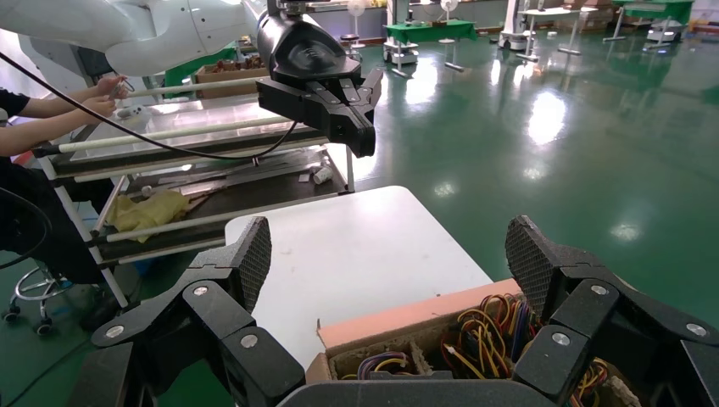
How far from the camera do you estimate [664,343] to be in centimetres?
8.5

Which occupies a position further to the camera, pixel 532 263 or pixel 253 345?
pixel 532 263

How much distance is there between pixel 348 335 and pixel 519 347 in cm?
18.4

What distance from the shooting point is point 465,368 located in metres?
0.397

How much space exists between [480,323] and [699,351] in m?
0.343

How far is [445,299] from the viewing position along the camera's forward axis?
0.445 m

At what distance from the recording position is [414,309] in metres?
0.439

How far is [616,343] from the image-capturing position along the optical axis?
93mm

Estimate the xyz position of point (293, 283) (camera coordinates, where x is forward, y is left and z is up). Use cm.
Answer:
(60.2, 11.1, -12.4)

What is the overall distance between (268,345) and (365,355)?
1.177 ft

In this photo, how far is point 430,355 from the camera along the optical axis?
433 mm

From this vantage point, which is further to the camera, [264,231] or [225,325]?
[264,231]

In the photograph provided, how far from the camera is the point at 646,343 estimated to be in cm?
8.8

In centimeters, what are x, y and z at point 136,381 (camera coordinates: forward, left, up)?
(7.8, 4.8, -3.7)

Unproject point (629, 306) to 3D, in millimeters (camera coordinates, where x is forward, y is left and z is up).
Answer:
(95, -69, -26)

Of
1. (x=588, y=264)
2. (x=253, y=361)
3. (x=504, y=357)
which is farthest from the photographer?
(x=504, y=357)

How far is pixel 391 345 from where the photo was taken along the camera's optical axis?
42.0 centimetres

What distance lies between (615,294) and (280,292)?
537 millimetres

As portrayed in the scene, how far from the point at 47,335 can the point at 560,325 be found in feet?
6.111

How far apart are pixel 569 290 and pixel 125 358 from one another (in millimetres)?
115

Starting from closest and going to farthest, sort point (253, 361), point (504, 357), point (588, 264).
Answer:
point (253, 361)
point (588, 264)
point (504, 357)

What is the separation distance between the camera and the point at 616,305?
9.5 cm
